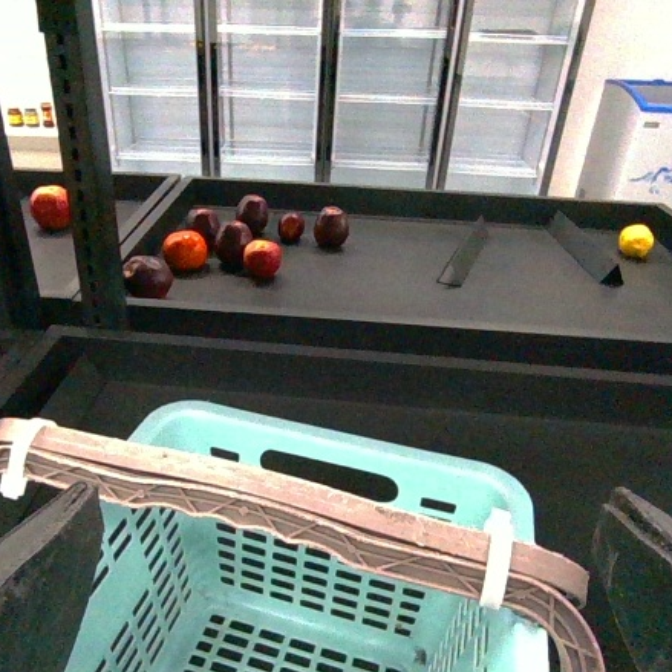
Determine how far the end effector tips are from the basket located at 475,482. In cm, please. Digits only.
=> 34.1
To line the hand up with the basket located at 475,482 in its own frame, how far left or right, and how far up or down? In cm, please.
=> 11.8 right, 20.4 down
